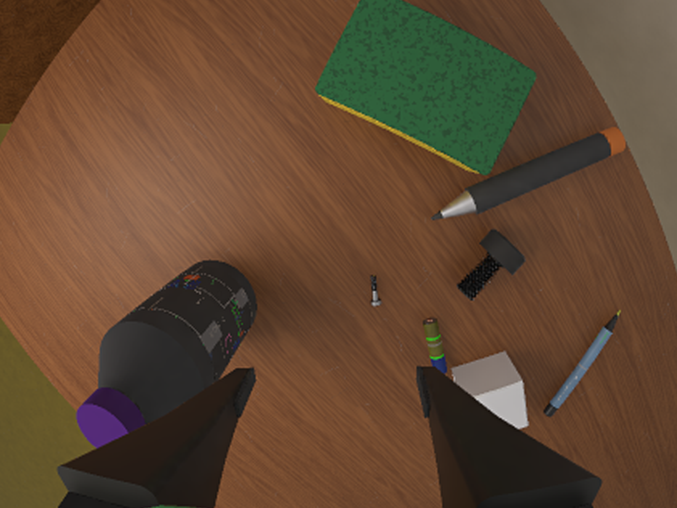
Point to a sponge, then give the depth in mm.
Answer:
(426, 81), 190 mm

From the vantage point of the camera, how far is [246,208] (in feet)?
0.846

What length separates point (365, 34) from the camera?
186 mm

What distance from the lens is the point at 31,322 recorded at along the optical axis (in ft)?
0.993

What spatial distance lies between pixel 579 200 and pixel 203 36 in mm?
282

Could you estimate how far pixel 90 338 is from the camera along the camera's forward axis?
29.9cm

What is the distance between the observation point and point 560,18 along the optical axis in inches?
22.19

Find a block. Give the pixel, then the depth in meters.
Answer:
(496, 386), 0.237 meters

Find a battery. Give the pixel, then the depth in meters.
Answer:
(434, 344), 0.263 meters

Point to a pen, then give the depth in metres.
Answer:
(581, 367), 0.263 metres

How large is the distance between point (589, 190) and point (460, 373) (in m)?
0.163

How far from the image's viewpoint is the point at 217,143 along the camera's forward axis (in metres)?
0.247

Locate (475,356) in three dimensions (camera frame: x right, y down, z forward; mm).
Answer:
(102, 76, 275)

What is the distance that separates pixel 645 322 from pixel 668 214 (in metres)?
0.583

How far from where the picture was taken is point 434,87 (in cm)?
19.1

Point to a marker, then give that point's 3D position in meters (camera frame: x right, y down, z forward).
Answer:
(534, 174), at (0.121, -0.051, 0.219)

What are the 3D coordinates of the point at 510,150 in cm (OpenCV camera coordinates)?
(11.1, -6.9, 23.4)

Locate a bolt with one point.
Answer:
[373, 291]

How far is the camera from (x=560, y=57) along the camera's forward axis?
0.697 feet

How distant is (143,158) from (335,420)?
250 millimetres
